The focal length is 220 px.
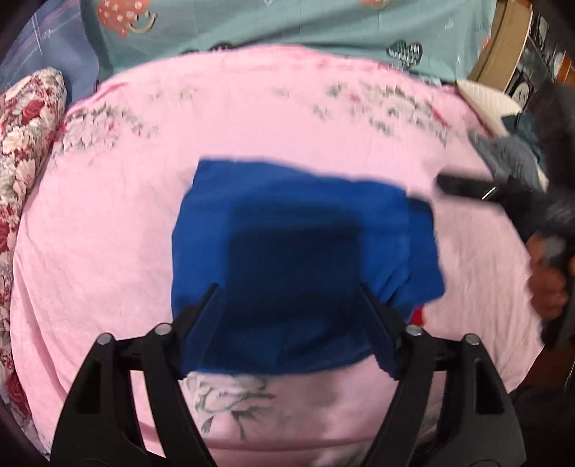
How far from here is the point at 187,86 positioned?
0.327m

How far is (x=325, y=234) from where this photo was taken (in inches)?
6.15

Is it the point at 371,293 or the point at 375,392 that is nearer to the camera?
the point at 371,293

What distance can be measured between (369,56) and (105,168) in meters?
0.645

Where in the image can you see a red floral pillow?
[21, 143]

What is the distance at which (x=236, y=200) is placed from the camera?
0.165m

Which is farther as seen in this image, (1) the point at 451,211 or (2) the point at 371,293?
(1) the point at 451,211

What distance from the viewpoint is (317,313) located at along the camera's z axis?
13.4 centimetres

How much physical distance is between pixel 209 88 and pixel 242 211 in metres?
0.311

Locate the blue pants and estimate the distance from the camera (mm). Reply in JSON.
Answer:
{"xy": [298, 259], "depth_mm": 149}

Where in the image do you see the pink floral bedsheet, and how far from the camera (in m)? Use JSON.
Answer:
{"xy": [107, 223], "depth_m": 0.197}

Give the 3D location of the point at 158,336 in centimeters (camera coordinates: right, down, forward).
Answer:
(-4.8, 4.0, 6.5)

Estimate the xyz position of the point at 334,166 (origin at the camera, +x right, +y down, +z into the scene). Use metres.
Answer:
(0.058, -0.077, 0.263)

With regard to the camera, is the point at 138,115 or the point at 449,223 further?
the point at 138,115

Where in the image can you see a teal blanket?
(287, 25)

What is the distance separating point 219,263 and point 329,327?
85 millimetres

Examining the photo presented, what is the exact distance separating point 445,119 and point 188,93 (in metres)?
0.590

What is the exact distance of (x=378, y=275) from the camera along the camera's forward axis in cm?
14.6

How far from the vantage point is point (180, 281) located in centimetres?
14.4

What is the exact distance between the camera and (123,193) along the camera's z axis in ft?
0.713

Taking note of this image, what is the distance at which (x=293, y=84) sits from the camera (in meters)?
0.350
